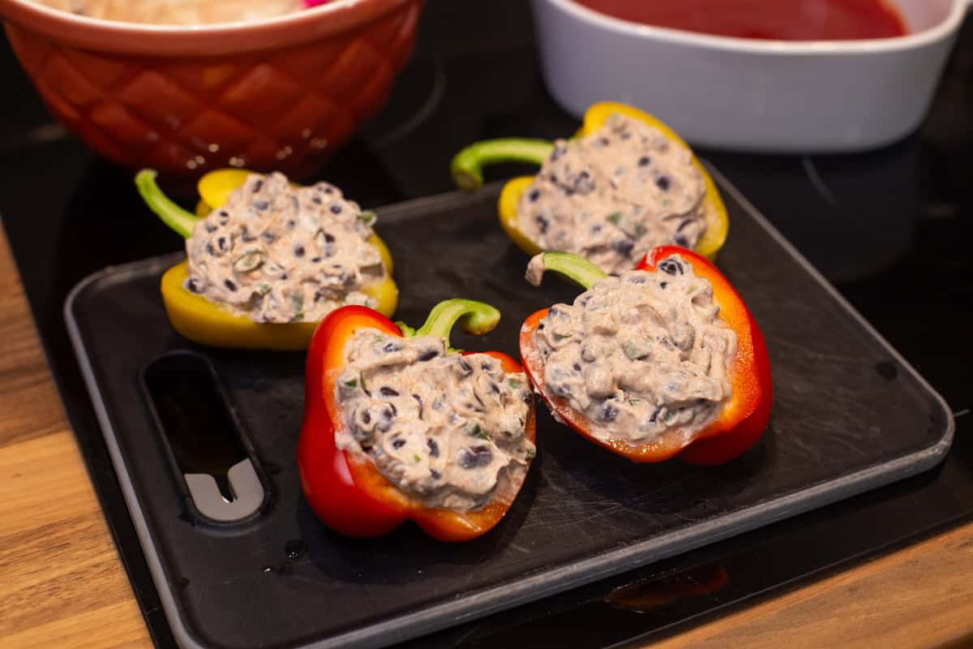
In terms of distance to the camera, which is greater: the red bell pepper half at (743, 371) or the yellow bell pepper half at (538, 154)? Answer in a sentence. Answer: Of the pair the red bell pepper half at (743, 371) and the yellow bell pepper half at (538, 154), the one farther out is the yellow bell pepper half.
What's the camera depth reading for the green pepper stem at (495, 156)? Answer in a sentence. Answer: The green pepper stem at (495, 156) lies at roughly 70.1 cm from the camera.
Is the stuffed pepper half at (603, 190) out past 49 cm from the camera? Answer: yes
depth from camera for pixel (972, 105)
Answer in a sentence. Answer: Measured from the camera, pixel (972, 105) is 84.0 cm away.
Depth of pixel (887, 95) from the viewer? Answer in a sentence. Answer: Pixel (887, 95) sits 75.1 cm from the camera.
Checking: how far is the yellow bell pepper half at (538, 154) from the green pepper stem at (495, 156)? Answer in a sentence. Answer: The 3D distance between the yellow bell pepper half at (538, 154) and the green pepper stem at (495, 156) comes to 1.8 cm.
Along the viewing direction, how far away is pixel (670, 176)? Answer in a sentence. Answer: Along the camera's viewing axis, pixel (670, 176) is 66.3 cm out.
